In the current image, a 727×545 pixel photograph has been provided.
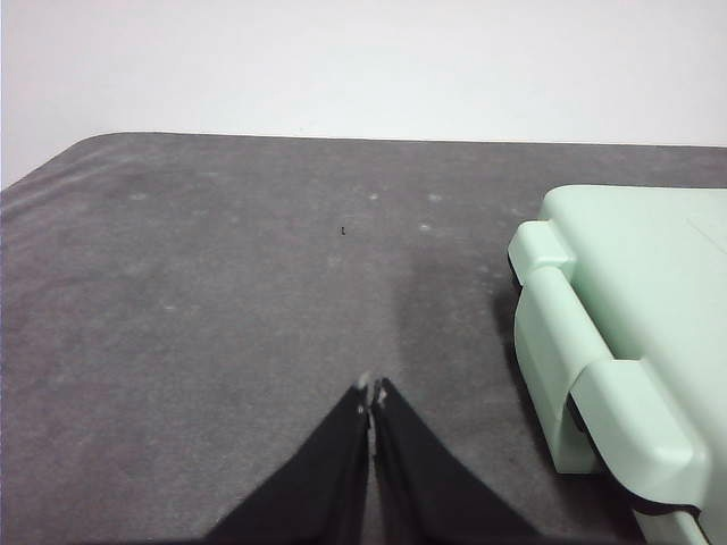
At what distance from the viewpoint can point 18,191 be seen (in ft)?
1.70

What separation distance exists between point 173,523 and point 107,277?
0.22m

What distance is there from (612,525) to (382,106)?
0.57 meters

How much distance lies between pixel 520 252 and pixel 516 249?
1.1 cm

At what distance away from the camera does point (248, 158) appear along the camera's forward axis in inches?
24.42

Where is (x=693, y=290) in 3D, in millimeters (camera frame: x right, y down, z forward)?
(143, 8, 231)

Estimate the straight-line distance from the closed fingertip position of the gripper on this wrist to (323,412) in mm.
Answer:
166

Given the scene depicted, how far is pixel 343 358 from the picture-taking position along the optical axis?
1.045ft

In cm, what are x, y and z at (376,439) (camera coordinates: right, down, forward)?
(0.1, 3.4, 10.7)

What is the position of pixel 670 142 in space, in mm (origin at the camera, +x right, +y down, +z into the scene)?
(411, -180, 714)

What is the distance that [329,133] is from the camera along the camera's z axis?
2.288 feet

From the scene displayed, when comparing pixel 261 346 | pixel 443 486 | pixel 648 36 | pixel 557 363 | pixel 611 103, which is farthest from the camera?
pixel 611 103

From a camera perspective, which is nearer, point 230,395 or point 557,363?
point 557,363

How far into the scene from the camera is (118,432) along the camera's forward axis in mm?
266

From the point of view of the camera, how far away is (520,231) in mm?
306

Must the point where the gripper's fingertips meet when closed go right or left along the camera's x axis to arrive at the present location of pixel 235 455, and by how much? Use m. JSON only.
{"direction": "left", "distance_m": 0.068}

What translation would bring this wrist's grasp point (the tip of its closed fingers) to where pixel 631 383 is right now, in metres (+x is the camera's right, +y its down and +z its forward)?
(0.095, 0.011, 0.070)

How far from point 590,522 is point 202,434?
0.619ft

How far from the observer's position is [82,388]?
0.29m

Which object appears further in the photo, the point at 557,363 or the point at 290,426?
the point at 290,426

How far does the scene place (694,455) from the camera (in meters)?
0.17

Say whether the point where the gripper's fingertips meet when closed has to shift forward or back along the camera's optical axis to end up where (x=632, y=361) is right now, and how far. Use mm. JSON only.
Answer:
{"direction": "forward", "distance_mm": 81}

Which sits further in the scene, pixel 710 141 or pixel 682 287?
pixel 710 141

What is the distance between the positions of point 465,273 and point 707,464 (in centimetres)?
25.3

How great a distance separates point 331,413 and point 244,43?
0.64 m

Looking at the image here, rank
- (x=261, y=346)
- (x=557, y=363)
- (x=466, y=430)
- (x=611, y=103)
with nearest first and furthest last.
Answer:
1. (x=557, y=363)
2. (x=466, y=430)
3. (x=261, y=346)
4. (x=611, y=103)

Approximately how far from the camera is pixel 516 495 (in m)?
0.24
